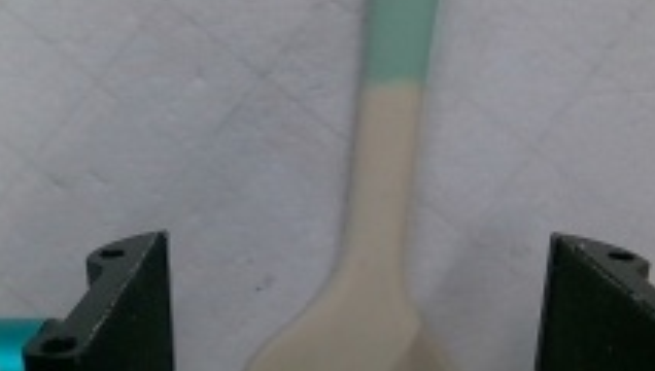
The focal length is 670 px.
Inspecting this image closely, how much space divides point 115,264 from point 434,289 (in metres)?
0.059

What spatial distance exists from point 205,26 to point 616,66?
0.077 m

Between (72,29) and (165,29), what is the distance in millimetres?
17

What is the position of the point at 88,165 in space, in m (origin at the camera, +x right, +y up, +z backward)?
(-0.044, 0.004, -0.122)

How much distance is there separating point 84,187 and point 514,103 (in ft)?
0.263

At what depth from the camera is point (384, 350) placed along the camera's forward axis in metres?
0.116

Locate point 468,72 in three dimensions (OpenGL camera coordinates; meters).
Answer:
(0.026, 0.021, -0.128)

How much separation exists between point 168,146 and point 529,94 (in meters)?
0.067

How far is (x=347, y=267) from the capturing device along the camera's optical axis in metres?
0.119

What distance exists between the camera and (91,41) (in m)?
0.126

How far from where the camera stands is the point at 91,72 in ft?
0.410

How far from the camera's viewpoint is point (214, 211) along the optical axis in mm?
121

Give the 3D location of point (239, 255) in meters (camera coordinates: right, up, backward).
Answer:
(-0.016, -0.013, -0.120)

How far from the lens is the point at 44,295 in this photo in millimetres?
118

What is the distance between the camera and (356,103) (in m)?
0.126

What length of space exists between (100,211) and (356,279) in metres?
0.048

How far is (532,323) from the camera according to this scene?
0.120 metres

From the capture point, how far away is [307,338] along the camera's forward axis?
0.117 metres
